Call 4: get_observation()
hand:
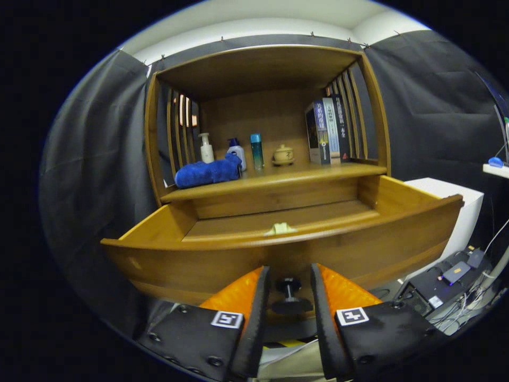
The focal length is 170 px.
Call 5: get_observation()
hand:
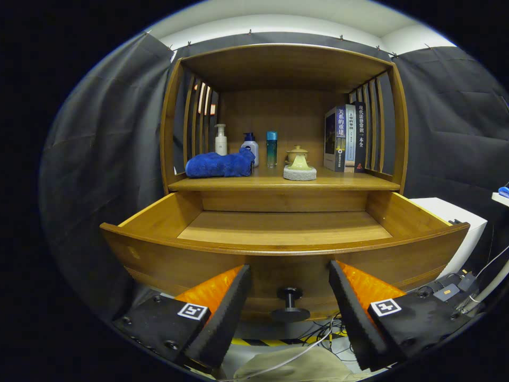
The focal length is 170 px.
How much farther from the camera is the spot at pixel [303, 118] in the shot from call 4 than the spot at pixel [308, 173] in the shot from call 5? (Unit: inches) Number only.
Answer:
11.0
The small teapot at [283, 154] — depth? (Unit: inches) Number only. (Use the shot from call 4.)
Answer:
23.7
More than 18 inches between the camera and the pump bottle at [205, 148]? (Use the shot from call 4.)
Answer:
yes
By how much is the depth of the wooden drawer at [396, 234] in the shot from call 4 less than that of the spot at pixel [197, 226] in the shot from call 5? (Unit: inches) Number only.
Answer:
12.0
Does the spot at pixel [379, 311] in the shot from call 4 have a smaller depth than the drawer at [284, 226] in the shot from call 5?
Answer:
yes
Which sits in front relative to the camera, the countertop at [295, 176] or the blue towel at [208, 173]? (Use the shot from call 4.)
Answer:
countertop
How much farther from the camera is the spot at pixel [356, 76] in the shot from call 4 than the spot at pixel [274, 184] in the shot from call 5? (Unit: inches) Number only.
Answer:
20.0
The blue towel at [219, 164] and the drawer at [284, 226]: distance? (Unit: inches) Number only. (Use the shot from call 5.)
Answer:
9.2
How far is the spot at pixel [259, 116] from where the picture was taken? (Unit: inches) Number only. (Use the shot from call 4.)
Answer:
25.7
